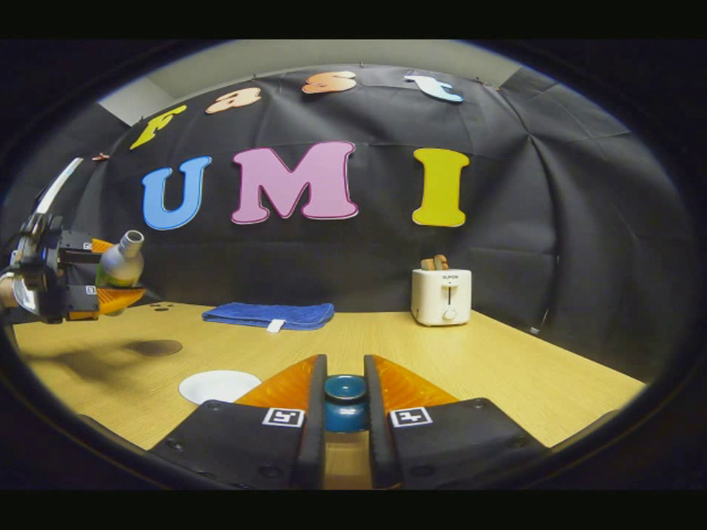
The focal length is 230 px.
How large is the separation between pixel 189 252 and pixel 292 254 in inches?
14.35

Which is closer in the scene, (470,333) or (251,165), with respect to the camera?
(470,333)

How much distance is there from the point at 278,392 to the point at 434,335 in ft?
1.277

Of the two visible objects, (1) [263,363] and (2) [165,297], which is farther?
(2) [165,297]

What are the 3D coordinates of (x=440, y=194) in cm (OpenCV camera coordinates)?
(24.3, -22.8, 56.2)

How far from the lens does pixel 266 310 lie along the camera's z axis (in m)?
0.570

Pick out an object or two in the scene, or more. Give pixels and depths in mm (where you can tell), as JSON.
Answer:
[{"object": "teacup lid", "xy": [344, 403], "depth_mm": 89}, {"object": "coaster", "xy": [154, 347]}]

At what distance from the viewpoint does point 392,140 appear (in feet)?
1.724

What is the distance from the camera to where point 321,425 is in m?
0.060

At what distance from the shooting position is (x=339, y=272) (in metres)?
0.614

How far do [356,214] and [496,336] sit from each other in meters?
0.473

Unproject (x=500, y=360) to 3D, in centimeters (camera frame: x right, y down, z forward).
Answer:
(22.9, 15.7, 24.9)

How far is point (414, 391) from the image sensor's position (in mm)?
86

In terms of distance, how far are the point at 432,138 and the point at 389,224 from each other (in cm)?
34.9

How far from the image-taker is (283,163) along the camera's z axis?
52.7 centimetres

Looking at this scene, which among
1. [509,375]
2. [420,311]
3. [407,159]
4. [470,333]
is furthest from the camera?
[407,159]

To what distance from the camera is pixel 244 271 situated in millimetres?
600

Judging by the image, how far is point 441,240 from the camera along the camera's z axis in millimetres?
596
